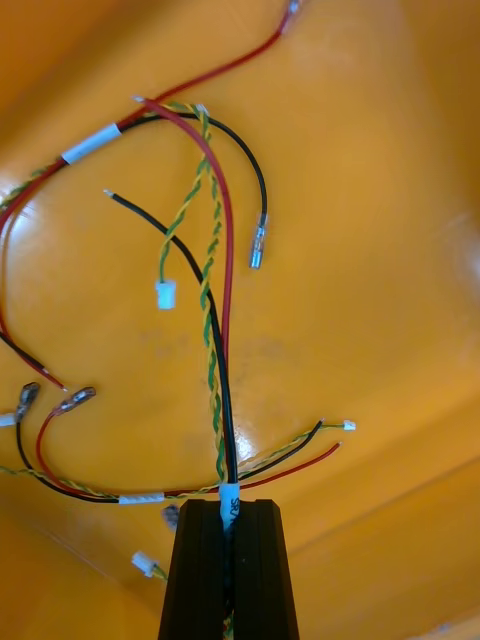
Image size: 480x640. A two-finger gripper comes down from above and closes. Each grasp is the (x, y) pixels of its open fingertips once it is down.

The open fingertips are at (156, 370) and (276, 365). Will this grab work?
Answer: Yes

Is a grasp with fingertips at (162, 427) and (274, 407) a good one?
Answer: No

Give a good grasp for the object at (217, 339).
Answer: [[174, 351], [257, 348]]

